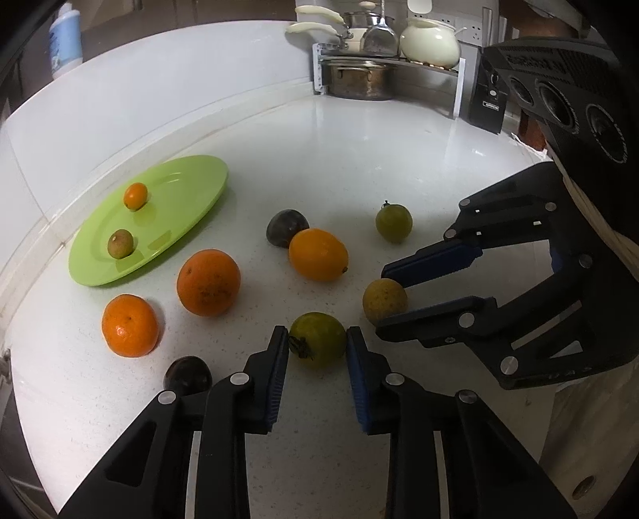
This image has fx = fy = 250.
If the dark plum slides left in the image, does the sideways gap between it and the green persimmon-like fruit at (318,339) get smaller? no
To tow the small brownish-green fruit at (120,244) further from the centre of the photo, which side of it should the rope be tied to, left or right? left
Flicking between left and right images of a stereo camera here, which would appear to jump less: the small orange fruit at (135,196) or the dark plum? the small orange fruit
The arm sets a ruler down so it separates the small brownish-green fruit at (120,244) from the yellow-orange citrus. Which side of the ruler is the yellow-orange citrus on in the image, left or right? right
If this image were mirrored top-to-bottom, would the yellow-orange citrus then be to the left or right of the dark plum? right
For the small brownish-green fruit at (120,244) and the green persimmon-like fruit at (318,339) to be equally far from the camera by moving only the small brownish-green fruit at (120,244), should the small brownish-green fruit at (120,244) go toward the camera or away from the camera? toward the camera
